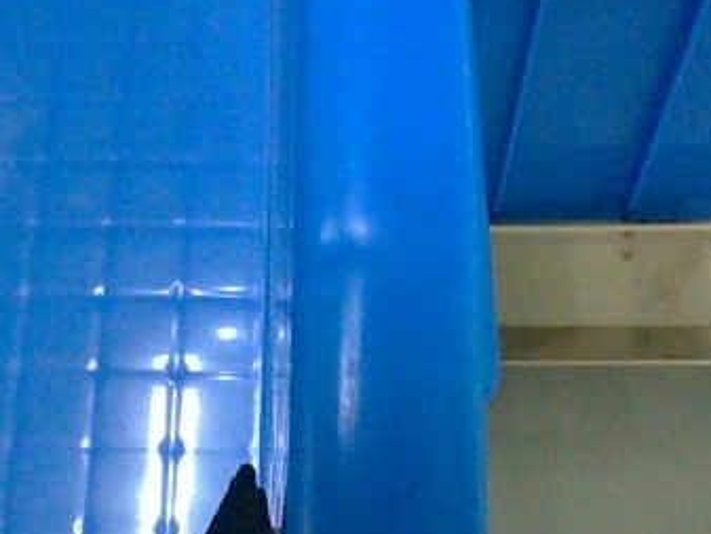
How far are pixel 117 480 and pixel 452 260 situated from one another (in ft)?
0.554

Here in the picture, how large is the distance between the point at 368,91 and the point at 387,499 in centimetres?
3.6

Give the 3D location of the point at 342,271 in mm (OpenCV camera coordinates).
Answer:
(-1, 0, 72)

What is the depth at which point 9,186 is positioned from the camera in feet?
0.799

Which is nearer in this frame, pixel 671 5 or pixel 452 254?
pixel 452 254

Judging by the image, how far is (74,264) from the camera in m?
0.237

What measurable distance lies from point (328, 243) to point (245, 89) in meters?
0.200

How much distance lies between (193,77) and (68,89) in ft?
0.128

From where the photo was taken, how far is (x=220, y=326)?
0.236 metres

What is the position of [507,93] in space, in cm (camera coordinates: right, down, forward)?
(7.0, -8.0, 40.7)

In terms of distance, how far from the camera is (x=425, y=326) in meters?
0.072

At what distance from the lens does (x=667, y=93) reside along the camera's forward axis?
0.406 meters

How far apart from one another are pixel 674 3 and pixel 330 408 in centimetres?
35.1

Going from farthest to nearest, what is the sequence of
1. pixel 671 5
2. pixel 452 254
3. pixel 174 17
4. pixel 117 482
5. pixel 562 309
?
pixel 562 309 → pixel 671 5 → pixel 174 17 → pixel 117 482 → pixel 452 254

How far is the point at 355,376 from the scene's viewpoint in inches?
2.77

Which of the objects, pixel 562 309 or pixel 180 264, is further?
pixel 562 309

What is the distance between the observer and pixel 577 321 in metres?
0.472

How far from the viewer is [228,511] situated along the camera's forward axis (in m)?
0.086

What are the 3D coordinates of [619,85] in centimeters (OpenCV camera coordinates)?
(11.8, -8.2, 40.2)

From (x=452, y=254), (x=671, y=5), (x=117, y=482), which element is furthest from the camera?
(x=671, y=5)

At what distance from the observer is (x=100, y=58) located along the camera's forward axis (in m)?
0.261

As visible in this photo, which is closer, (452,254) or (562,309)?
(452,254)

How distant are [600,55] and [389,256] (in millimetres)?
347
